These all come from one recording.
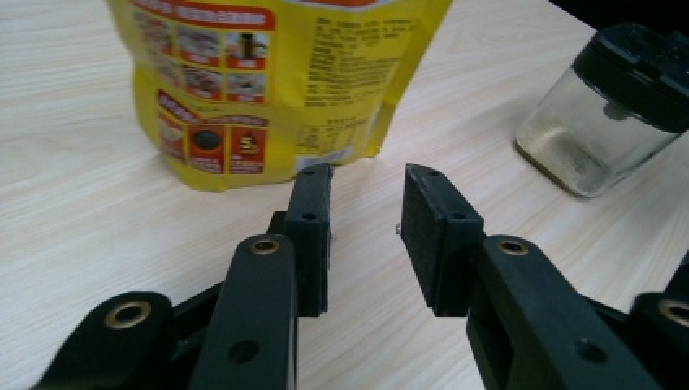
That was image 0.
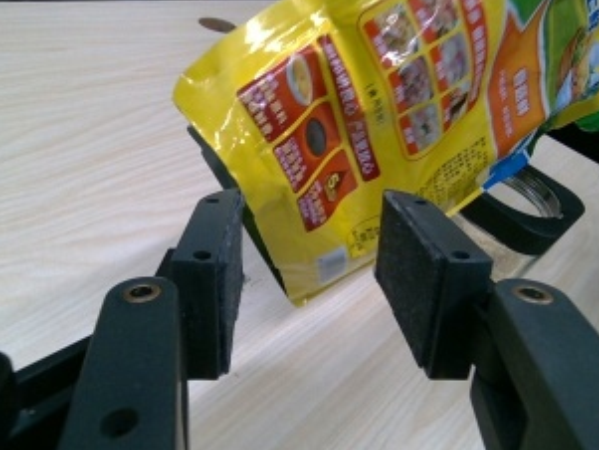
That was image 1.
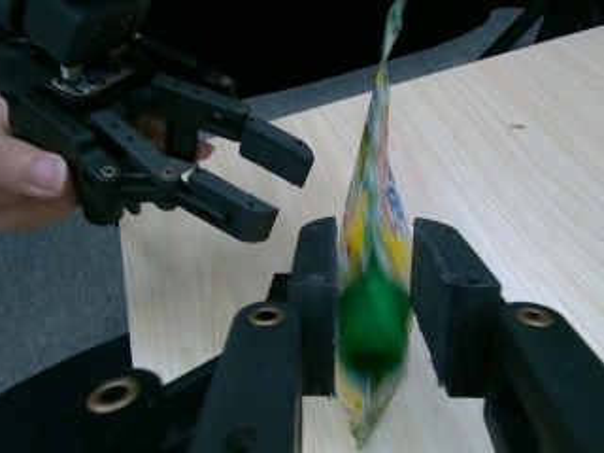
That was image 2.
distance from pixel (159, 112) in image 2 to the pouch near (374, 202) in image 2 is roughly 15.8 cm
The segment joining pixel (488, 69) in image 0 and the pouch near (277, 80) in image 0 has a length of 27.1 cm.
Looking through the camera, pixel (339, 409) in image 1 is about 20.7 cm away.
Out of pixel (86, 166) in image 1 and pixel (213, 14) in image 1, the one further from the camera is pixel (213, 14) in image 1.
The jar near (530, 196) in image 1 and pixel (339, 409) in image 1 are 17.5 cm apart.
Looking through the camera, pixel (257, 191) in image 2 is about 37.3 cm away.
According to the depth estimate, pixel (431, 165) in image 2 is 36.6 cm from the camera.
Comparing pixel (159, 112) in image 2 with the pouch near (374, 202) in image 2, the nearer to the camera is the pouch near (374, 202) in image 2.
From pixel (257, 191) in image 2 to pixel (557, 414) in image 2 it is 33.8 cm.
